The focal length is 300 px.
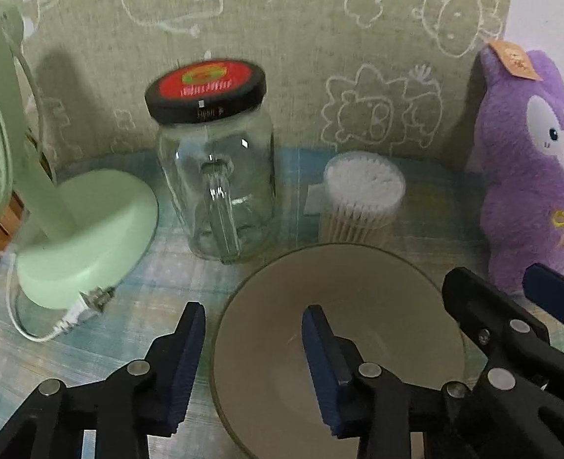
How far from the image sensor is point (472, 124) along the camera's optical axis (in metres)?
0.264

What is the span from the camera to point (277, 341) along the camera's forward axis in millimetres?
152

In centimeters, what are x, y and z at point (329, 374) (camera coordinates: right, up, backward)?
(1.5, -4.2, -8.0)

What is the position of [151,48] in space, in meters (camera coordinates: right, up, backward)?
(-0.118, 0.171, -0.229)

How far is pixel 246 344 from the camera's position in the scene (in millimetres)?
140

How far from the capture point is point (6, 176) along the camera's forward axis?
10.2cm

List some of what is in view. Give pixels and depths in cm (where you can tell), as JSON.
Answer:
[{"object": "glass jar", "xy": [216, 179]}, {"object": "beige bowl", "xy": [366, 297], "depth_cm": 16.3}]

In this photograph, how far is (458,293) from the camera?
9.9 cm

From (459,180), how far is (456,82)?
0.358 feet

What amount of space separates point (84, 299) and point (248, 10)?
26.8cm

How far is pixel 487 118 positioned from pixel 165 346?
0.877 ft

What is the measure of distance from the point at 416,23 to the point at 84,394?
31.3 cm

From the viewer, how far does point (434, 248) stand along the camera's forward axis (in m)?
0.244

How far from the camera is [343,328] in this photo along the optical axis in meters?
0.166

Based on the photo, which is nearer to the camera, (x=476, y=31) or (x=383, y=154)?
(x=476, y=31)

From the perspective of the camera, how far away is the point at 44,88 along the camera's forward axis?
24.8cm

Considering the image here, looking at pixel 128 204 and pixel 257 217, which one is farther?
pixel 128 204
